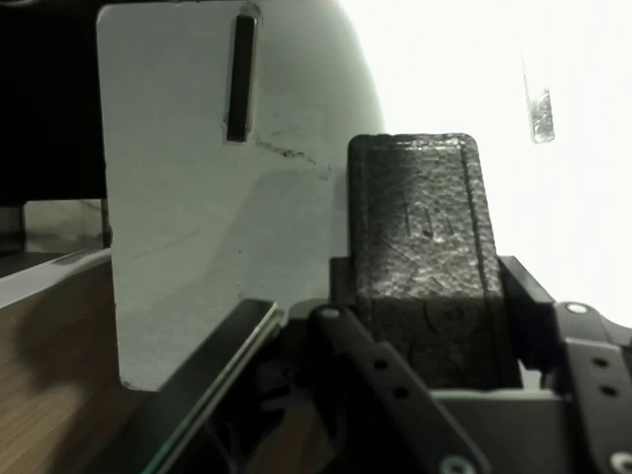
Could you estimate how far the dark strip at <242, 79> is from the camera?
[A] 35.8 centimetres
[B] 23.7 centimetres
B
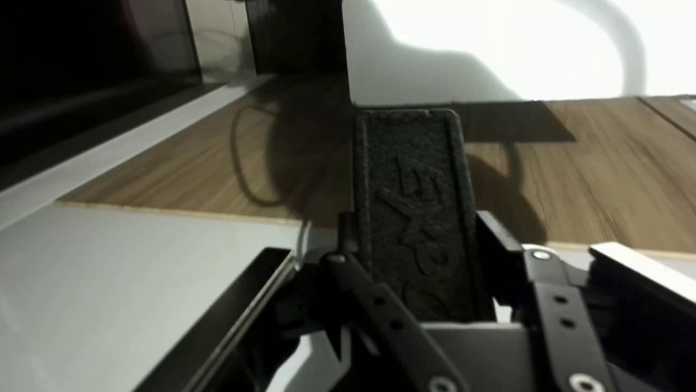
Could you estimate how far the duster at <408, 146> is from the camera?
[A] 26.6 centimetres
[B] 11.4 centimetres
[C] 17.4 centimetres
[D] 7.4 centimetres
C
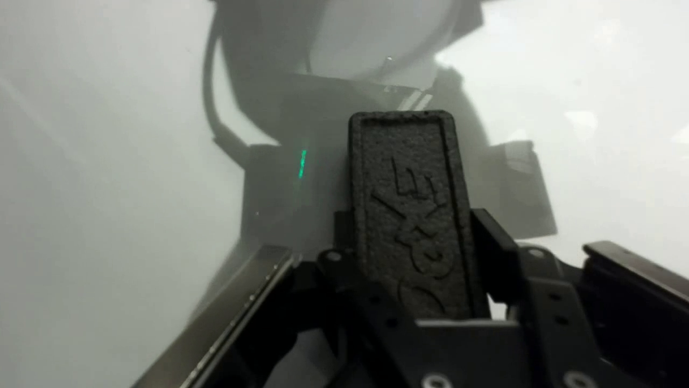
Could you estimate how far the duster at <406, 167> is from the camera?
[A] 33.1 centimetres
[B] 15.2 centimetres
[C] 7.0 centimetres
[D] 71.9 centimetres
B
